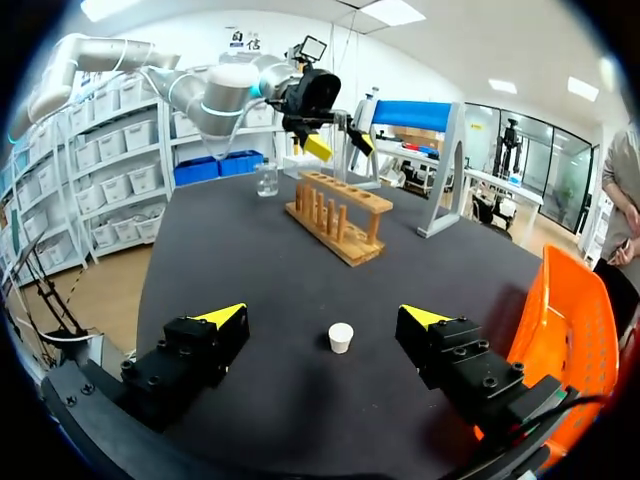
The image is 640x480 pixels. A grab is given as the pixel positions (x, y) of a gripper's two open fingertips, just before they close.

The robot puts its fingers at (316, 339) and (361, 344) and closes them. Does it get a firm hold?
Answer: Yes

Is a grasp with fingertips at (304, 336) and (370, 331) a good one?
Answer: Yes

